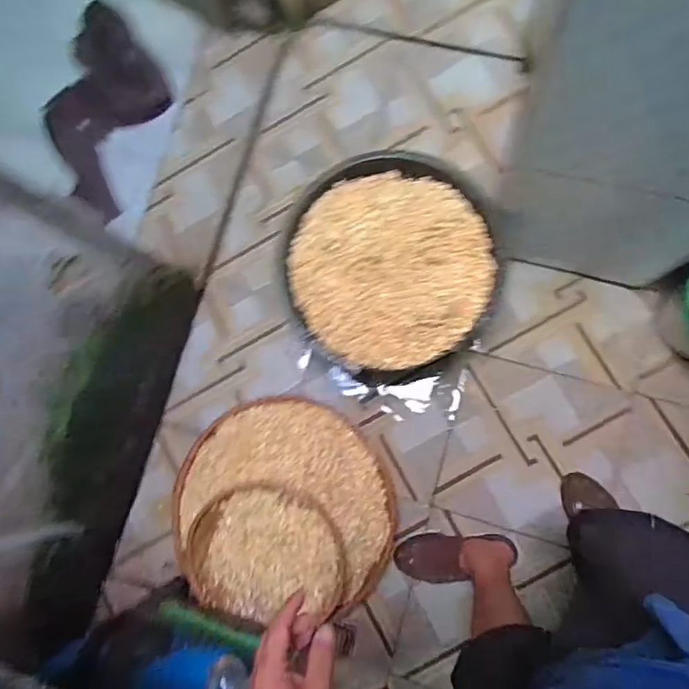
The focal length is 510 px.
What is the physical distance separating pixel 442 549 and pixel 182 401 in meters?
0.759

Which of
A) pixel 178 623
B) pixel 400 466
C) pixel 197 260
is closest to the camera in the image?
pixel 178 623

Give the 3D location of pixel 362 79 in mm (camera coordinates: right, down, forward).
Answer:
(52, -755, 1443)

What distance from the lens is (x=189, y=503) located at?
122.5cm

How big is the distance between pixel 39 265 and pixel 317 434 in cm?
67.8

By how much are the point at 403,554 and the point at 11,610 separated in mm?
824

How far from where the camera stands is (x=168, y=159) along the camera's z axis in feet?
4.578

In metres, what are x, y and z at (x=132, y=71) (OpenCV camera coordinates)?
(-0.637, -0.821, 1.525)

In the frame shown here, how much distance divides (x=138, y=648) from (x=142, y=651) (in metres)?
0.012

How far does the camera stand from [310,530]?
1.138 metres

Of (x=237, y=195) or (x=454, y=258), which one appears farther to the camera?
(x=237, y=195)

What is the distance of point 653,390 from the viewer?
1.220 metres

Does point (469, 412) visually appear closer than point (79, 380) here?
No

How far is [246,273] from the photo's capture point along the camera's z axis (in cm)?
143.7

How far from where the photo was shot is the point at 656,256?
1045 mm

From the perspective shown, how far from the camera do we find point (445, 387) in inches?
51.55

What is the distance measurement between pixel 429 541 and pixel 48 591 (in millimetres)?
850

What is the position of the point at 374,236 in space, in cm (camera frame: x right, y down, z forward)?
(6.5, -23.2, 109.1)

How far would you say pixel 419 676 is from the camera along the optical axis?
1.200 m

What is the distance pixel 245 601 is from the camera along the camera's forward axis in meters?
1.165

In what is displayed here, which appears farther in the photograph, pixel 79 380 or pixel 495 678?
pixel 79 380

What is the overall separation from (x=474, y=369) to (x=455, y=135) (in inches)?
24.52

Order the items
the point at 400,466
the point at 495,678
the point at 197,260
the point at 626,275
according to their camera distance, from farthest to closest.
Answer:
the point at 197,260 → the point at 400,466 → the point at 626,275 → the point at 495,678
